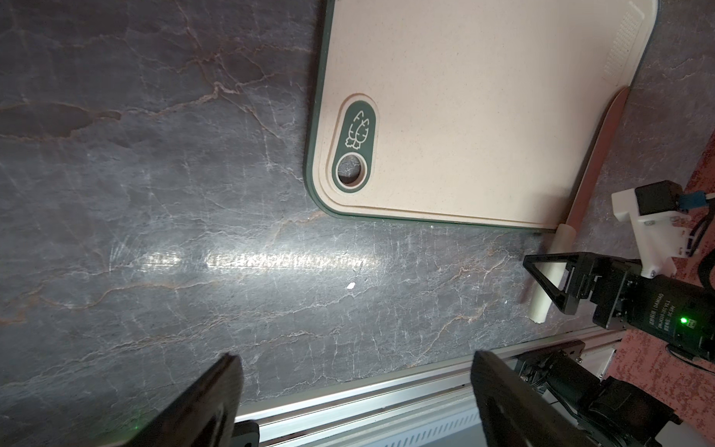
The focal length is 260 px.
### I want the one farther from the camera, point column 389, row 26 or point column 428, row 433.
point column 428, row 433

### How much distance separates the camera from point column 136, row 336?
~185 mm

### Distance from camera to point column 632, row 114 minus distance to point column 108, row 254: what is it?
~193 mm

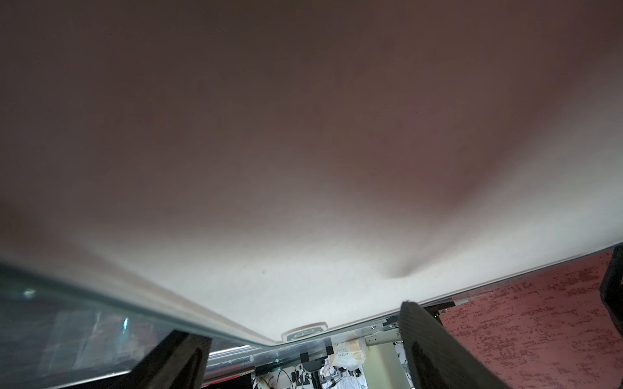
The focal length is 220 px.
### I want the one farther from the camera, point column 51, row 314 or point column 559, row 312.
point column 559, row 312

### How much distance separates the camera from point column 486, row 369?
~61 mm

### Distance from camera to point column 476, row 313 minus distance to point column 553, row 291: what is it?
~119 mm

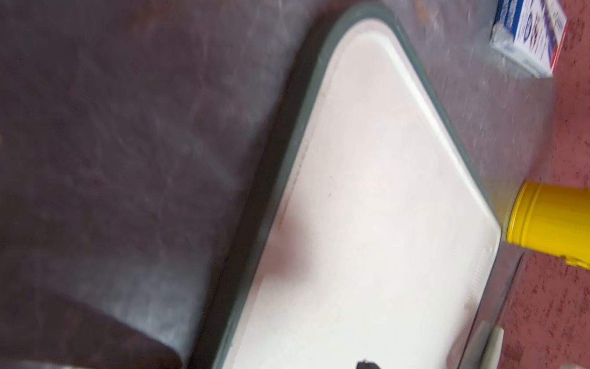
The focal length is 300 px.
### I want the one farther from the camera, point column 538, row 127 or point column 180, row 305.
point column 538, row 127

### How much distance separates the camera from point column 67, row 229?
~63 mm

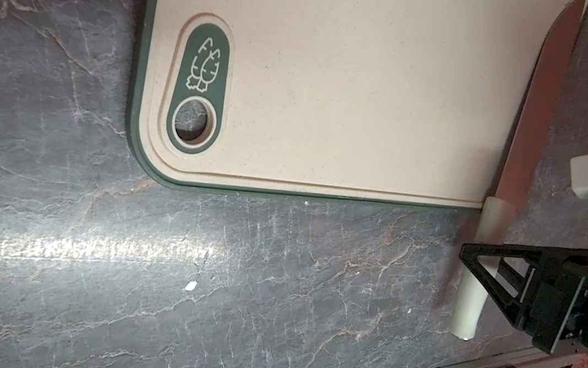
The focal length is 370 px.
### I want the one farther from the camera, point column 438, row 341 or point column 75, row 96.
point column 438, row 341

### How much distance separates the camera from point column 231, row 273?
~257 mm

